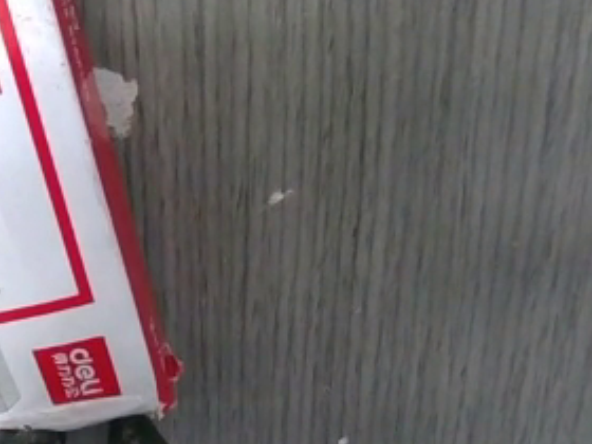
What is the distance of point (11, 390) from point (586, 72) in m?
0.09

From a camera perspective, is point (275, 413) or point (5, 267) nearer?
point (5, 267)

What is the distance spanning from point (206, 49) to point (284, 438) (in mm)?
65

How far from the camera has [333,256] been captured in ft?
0.45

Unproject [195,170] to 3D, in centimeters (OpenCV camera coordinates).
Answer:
(-1.4, -0.7, 12.9)

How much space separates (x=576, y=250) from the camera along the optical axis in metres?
0.14

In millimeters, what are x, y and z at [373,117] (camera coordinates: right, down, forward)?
(10, -14, 130)

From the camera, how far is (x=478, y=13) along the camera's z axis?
0.13 meters

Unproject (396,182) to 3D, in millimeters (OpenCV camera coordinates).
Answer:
(13, -5, 134)

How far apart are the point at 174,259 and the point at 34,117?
36mm

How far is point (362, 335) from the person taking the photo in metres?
0.14

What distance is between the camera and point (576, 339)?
0.489 ft

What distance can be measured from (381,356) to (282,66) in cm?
4.8

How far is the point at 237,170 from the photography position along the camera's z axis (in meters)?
0.13

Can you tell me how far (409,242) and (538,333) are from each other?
26 mm

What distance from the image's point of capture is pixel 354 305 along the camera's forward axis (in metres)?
0.14

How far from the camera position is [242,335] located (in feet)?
0.46

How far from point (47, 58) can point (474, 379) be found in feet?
0.28

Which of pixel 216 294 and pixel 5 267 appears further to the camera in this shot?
pixel 216 294

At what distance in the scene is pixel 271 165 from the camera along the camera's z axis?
0.13 m
